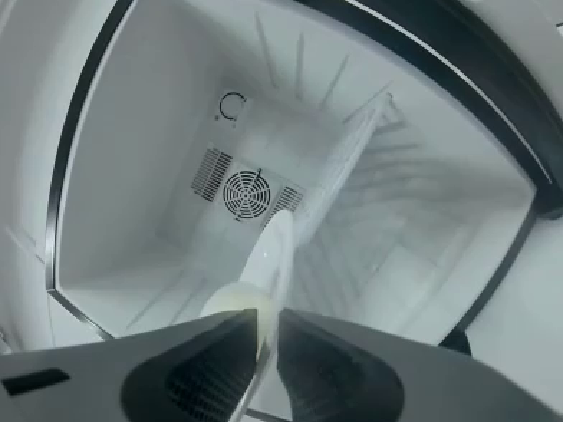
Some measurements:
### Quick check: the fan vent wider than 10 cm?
Nope.

